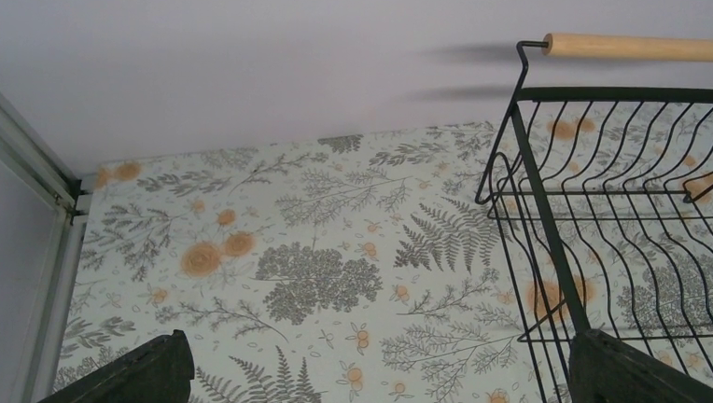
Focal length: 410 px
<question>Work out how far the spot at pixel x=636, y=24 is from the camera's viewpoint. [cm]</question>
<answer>46.0 cm</answer>
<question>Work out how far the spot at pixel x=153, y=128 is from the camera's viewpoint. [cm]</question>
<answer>46.8 cm</answer>
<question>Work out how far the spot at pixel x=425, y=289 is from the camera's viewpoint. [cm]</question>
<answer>41.5 cm</answer>
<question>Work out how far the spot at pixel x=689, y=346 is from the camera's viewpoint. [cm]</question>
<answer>38.8 cm</answer>
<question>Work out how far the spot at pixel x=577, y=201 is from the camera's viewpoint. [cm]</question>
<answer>48.5 cm</answer>
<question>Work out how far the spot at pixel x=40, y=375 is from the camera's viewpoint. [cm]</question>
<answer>37.2 cm</answer>
